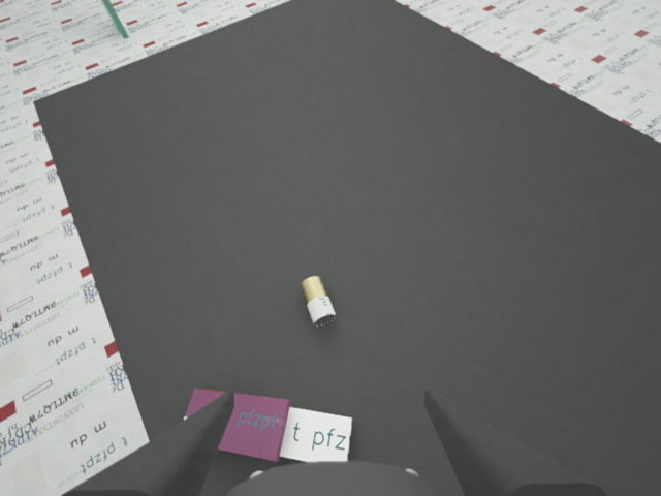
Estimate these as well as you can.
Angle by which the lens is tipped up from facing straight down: 32°
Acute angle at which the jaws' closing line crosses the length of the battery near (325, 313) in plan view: 71°
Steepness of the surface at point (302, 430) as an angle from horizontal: 0°
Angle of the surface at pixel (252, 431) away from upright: 71°
